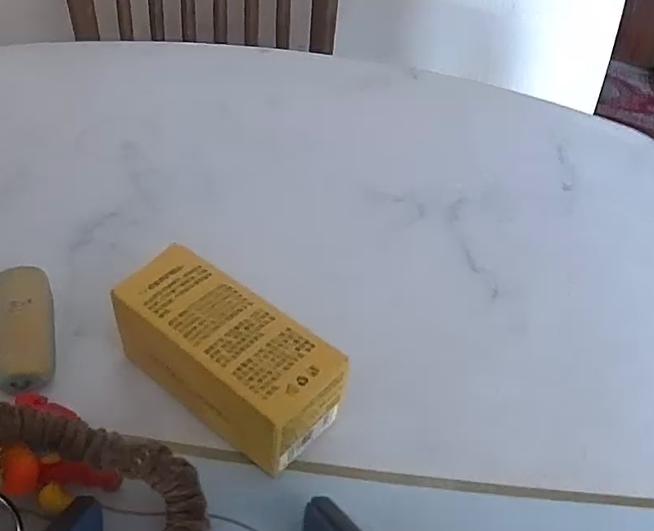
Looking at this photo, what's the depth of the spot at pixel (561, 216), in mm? Approx. 287 millimetres
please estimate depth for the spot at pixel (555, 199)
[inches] Approx. 11.7 inches
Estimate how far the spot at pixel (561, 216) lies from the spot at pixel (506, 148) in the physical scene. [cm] Approx. 5.7 centimetres
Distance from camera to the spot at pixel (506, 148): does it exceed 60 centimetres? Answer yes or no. No
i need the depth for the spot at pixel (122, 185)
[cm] Approx. 26.9 centimetres
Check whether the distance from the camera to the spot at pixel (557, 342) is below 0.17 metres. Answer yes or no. No
